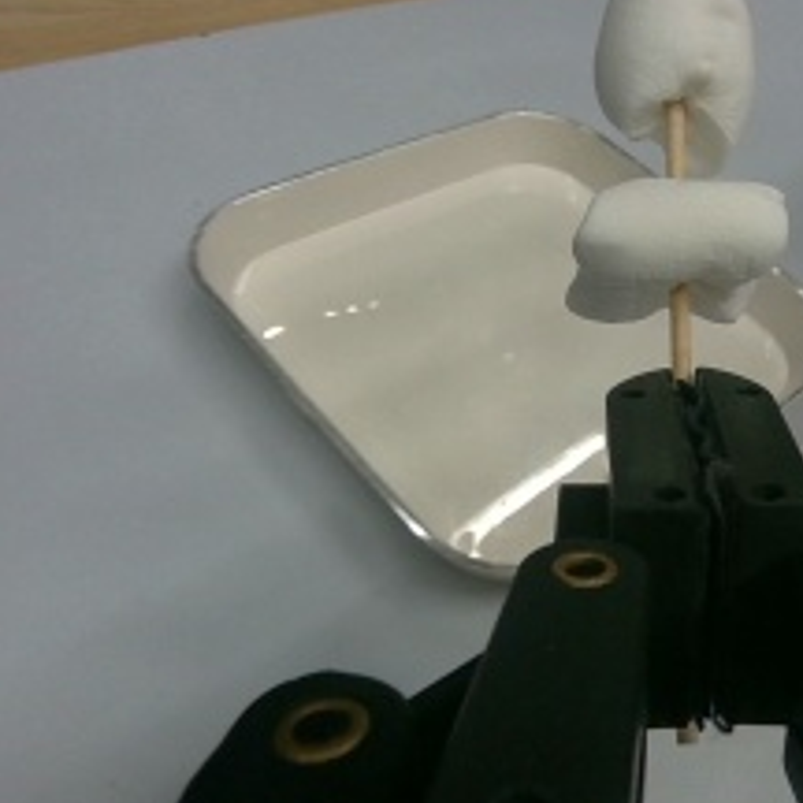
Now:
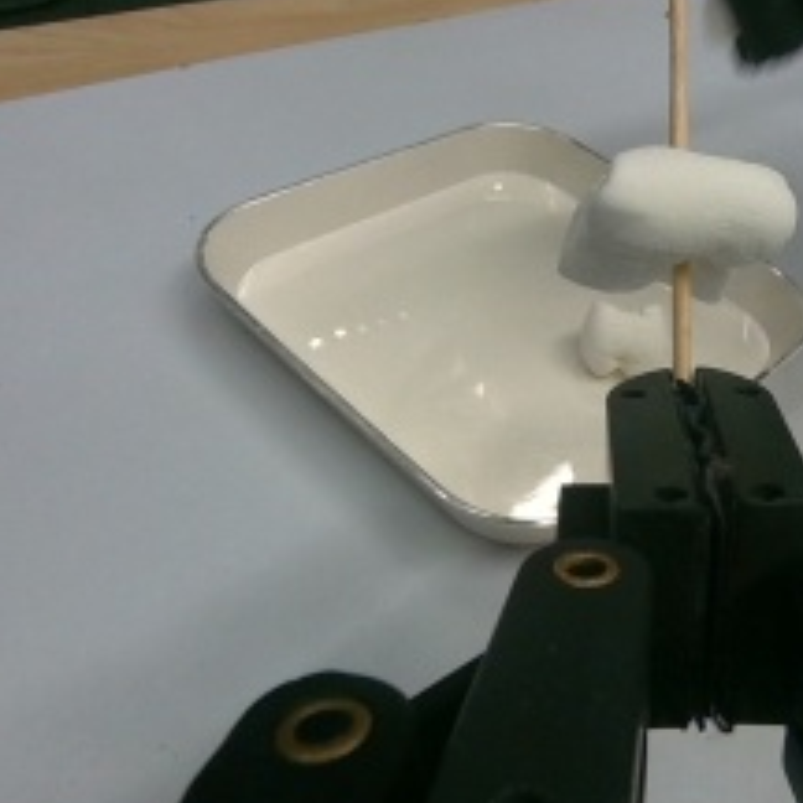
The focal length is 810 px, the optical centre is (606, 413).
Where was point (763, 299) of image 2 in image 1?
[786, 320]
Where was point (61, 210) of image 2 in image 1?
[61, 191]
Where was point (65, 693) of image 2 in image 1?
[15, 723]
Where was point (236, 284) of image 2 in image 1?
[229, 283]
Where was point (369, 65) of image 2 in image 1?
[395, 39]
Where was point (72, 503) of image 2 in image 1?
[42, 515]
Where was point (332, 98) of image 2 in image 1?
[353, 75]
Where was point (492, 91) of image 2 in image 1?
[521, 71]
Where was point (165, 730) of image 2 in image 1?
[113, 769]
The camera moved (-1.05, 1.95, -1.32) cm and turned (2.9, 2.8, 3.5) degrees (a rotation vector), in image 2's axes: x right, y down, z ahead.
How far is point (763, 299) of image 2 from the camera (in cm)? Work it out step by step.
Match in image 1: (786, 320)
Lens distortion: small
Corrected for the turn = (786, 320) rotated by (-2.9, -2.8, -3.5) degrees = (739, 353)
Parallax in y = 353 − 299 = 54 px
Pixels from centre = 353 − 413 = -60 px
Depth = (focal length × move down − pixels from centre × move ahead) ÷ parallax = (810 × 1.95 − (-60) × (-1.32)) ÷ 54 = (1579.5 − 79.2) ÷ 54 = 1500.3 ÷ 54 = 27.8 cm
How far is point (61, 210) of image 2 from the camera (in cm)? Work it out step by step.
Match in image 1: (61, 191)
Lens distortion: small
Corrected for the turn = (61, 191) rotated by (-2.9, -2.8, -3.5) degrees = (-3, 263)
Parallax in x = -3 − 61 = -64 px
Pixels from centre = -3 − 606 = -609 px
Depth = (focal length × move right − pixels from centre × move ahead) ÷ parallax = (810 × (-1.05) − (-609) × (-1.32)) ÷ (-64) = (-850.5 − 803.88) ÷ (-64) = -1654.38 ÷ (-64) = 25.8 cm
